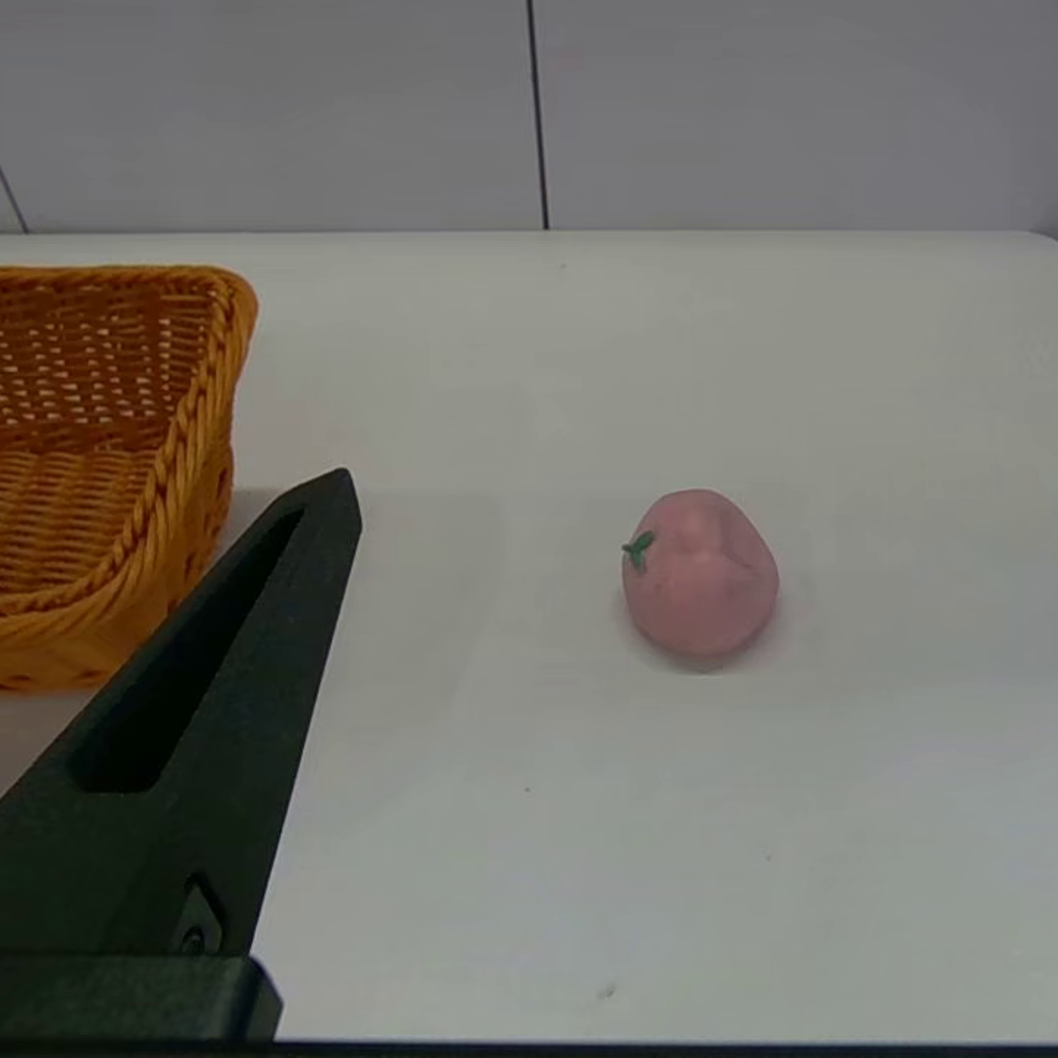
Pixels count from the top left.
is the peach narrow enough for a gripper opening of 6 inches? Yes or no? yes
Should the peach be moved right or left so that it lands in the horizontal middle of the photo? left
